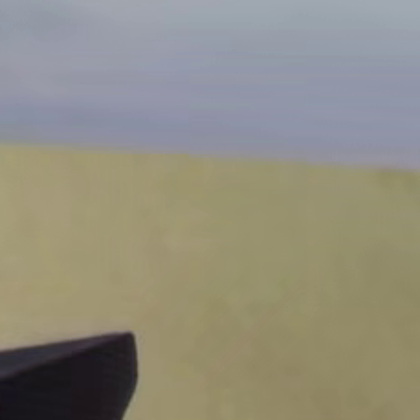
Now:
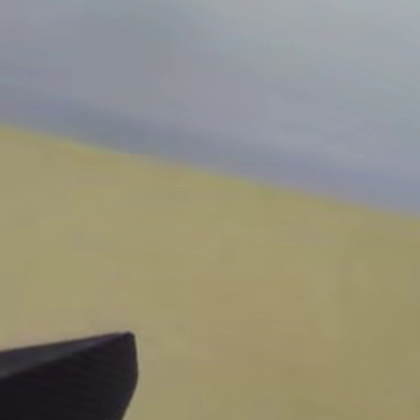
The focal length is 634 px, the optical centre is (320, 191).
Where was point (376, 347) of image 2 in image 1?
[197, 305]
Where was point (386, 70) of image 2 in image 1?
[188, 4]
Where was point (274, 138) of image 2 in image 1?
[87, 94]
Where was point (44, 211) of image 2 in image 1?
out of view
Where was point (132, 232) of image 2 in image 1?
out of view
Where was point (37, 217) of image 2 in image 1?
out of view
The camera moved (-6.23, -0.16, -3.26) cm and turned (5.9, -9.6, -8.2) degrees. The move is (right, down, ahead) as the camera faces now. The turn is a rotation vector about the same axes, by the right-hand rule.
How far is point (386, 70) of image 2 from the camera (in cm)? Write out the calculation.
In image 1: (188, 4)
Lens distortion: too large to triangulate
Depth by eye ≈ 55.8 cm
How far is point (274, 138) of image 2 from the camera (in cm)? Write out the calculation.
In image 1: (87, 94)
Lens distortion: too large to triangulate
Depth by eye ≈ 61.3 cm
